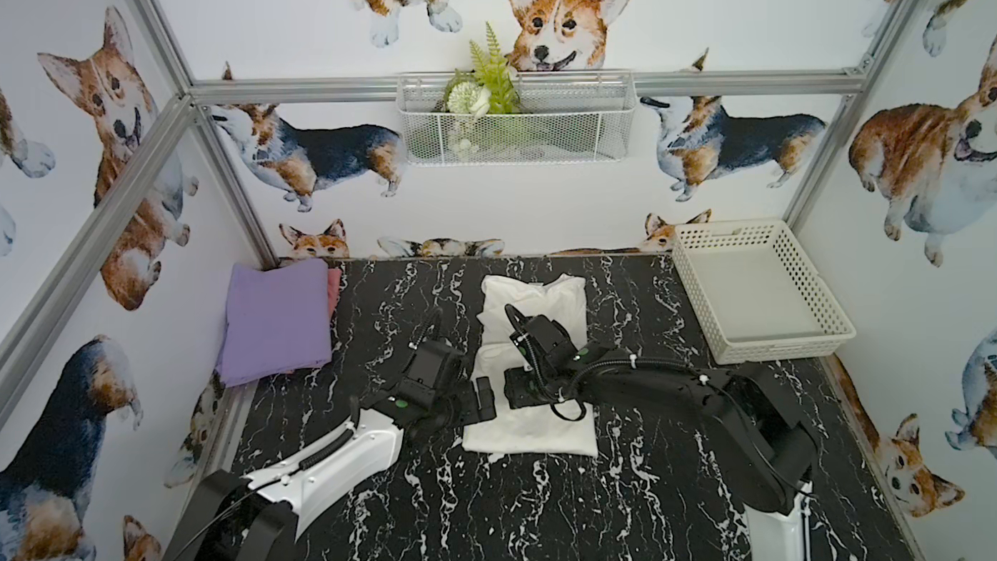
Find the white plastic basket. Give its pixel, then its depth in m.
(760, 296), 1.124 m
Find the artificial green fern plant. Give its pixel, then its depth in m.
(485, 86), 0.834 m
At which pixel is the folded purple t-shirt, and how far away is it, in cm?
(278, 321), 107.1 cm
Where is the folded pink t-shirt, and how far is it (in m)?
(333, 275), 1.186 m
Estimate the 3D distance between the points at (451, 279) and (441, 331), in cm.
14.5
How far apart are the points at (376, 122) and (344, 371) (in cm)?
48.5
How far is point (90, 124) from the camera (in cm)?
73.2
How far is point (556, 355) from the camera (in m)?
0.76
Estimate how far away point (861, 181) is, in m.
1.01
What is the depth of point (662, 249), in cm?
128.2
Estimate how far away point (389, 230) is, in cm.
121.6
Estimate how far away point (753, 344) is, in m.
0.99
